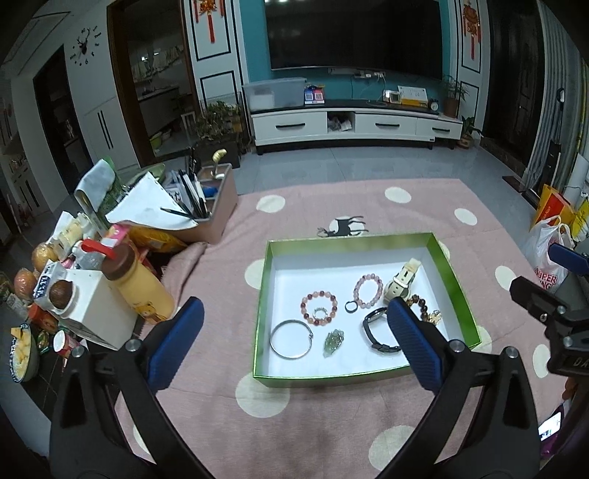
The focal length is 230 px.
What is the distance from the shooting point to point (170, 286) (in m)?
0.365

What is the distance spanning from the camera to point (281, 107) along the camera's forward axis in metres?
1.592

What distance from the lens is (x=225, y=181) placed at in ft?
1.568

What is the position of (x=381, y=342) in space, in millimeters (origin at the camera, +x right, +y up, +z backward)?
(124, -154, -278)

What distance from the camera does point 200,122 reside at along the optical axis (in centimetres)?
163.1

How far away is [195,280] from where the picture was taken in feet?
1.268

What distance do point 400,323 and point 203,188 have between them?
1.622 ft

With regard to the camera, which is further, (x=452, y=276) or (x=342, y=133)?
(x=342, y=133)

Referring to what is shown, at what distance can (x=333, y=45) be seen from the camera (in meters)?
1.396

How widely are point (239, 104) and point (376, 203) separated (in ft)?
5.892

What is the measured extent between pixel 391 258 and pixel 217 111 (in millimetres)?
1834

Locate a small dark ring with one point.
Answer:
(351, 306)

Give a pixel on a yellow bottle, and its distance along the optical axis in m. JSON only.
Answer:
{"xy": [140, 287], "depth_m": 0.274}

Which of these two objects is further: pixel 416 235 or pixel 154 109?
pixel 154 109

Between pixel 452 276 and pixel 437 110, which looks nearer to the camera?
pixel 452 276

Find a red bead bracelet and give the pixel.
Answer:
(318, 302)

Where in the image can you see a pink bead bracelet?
(366, 291)

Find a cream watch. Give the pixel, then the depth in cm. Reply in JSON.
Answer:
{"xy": [399, 283], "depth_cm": 28.6}

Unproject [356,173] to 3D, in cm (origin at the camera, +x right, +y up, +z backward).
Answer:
(43.6, 42.7, -151.8)

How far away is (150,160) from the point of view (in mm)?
2203

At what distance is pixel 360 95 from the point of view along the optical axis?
5.797 ft

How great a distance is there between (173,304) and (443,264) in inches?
17.77

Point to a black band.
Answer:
[377,331]
